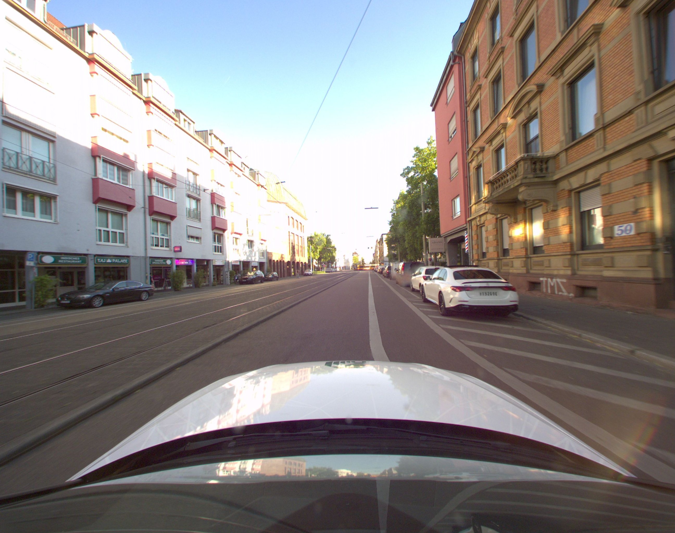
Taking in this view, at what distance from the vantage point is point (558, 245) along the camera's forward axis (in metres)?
9.22

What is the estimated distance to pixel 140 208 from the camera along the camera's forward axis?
20.1 m

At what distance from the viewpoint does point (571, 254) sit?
866cm

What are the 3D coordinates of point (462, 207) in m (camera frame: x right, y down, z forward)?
(8.35, -3.93, 17.49)

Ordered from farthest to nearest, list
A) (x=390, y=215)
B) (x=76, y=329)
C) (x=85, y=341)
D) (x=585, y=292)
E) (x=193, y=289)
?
(x=390, y=215), (x=193, y=289), (x=585, y=292), (x=76, y=329), (x=85, y=341)

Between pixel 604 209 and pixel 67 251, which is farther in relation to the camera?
pixel 67 251

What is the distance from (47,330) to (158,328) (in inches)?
139

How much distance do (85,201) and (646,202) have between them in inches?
1030

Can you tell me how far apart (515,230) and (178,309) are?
600 inches

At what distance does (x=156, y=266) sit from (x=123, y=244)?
3298 mm

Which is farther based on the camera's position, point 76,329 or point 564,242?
point 564,242

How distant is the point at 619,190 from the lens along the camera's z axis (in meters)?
6.91

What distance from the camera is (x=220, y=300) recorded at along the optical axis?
1314 cm

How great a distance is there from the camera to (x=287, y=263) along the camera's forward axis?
5476 cm

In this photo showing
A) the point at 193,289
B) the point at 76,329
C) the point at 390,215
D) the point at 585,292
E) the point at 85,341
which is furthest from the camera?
the point at 390,215

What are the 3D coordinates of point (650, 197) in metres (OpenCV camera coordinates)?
(7.60, -1.64, 6.23)

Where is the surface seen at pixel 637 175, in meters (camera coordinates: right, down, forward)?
(7.46, -2.24, 6.38)

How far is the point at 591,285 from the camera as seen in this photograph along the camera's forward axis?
7.88m

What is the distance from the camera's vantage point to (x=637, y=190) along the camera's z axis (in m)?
6.43

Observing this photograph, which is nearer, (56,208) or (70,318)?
(70,318)

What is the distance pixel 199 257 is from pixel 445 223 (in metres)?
24.7

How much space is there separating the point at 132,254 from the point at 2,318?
807 cm

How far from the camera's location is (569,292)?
8.68m
